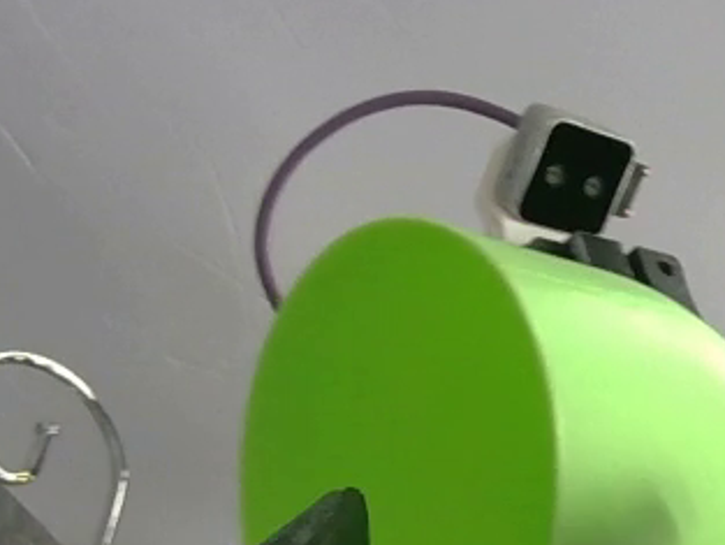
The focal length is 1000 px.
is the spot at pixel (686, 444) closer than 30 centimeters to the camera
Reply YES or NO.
YES
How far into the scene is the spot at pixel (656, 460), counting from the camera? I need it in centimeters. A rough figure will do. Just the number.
15
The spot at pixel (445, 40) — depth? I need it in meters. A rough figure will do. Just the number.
0.74
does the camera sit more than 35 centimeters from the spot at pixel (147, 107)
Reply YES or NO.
YES
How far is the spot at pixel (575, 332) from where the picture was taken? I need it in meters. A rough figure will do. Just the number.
0.15
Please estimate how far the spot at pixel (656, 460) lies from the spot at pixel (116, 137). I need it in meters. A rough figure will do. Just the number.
0.68
